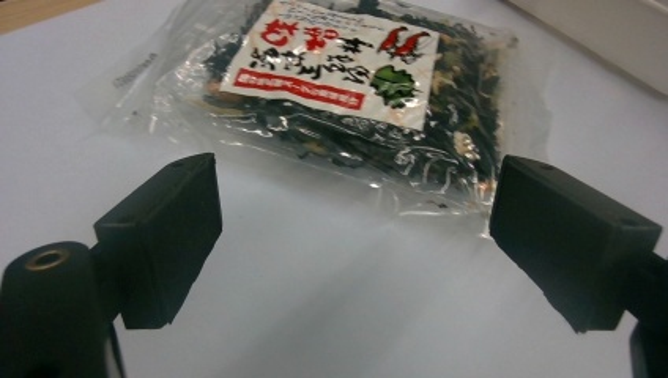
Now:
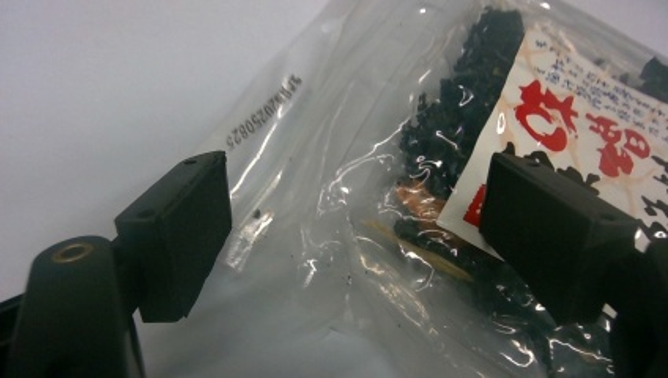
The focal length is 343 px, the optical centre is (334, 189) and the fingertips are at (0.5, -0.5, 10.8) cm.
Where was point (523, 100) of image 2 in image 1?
[267, 29]
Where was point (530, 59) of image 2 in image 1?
[274, 10]
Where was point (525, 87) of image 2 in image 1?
[269, 23]
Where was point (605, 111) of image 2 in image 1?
[317, 24]
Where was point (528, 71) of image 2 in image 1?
[272, 16]
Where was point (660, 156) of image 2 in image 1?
[344, 37]
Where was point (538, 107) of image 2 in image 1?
[274, 30]
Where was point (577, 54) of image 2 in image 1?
[305, 2]
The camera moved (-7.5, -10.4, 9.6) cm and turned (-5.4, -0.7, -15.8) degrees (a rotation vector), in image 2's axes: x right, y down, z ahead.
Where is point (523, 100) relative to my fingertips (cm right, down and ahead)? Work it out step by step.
In image 1: (267, 29)
Lens distortion: small
Without the rotation = (267, 29) rotated by (5.4, 0.7, 15.8) degrees = (321, -24)
Shift in x = 321 − 523 = -202 px
Pixels from centre = 321 − 334 = -13 px
Depth = (focal length × move right − pixels from centre × move ahead) ÷ shift = (343 × (-7.5) − (-13) × 9.6) ÷ (-202) = (-2572.5 − (-124.8)) ÷ (-202) = -2447.7 ÷ (-202) = 12.1 cm
Right of the camera = (x − centre x) × depth ÷ focal length = (523 − 334) × 12.1 ÷ 343 = 6.7 cm
Down from the camera = (y − centre y) × depth ÷ focal length = (100 − 189) × 12.1 ÷ 343 = -3.1 cm
Offset = (right, down, depth) − fingertips = (6.7, -3.1, 12.1) − (0.5, -0.5, 10.8) = (6.2, -2.6, 1.3) cm
Is that point where the fingertips would close? no
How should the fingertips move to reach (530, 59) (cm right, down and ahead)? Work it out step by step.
In image 1: (274, 10)
Lens distortion: small
Without the rotation = (274, 10) rotated by (5.4, 0.7, 15.8) degrees = (333, -43)
Shift in x = 333 − 530 = -197 px
Pixels from centre = 333 − 334 = -1 px
Depth = (focal length × move right − pixels from centre × move ahead) ÷ shift = (343 × (-7.5) − (-1) × 9.6) ÷ (-197) = (-2572.5 − (-9.6)) ÷ (-197) = -2562.9 ÷ (-197) = 13.0 cm
Right of the camera = (x − centre x) × depth ÷ focal length = (530 − 334) × 13.0 ÷ 343 = 7.4 cm
Down from the camera = (y − centre y) × depth ÷ focal length = (59 − 189) × 13.0 ÷ 343 = -4.9 cm
Offset = (right, down, depth) − fingertips = (7.4, -4.9, 13.0) − (0.5, -0.5, 10.8) = (6.9, -4.4, 2.2) cm
Is that point where the fingertips would close? no
